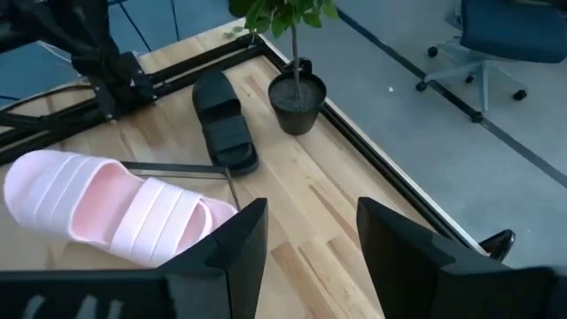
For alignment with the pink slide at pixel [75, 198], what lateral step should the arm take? left: 0.240 meters
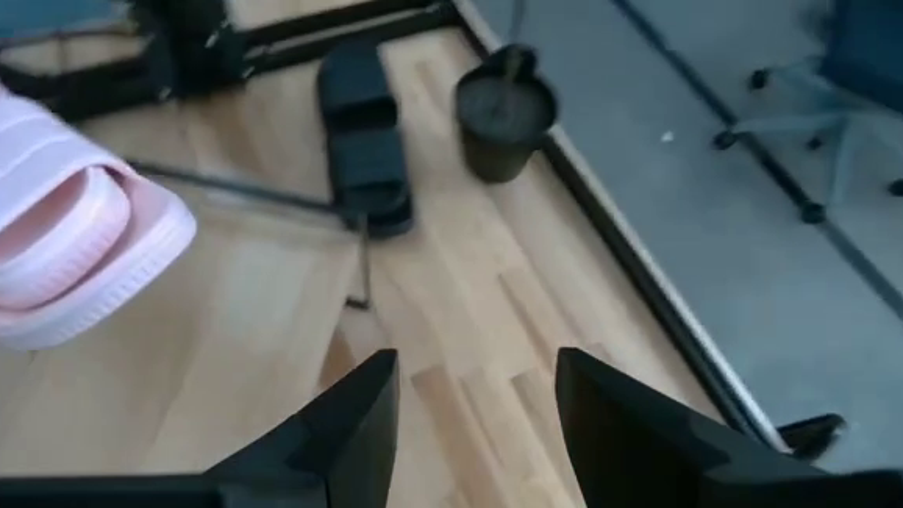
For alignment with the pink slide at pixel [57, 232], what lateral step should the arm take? left: 0.173 meters
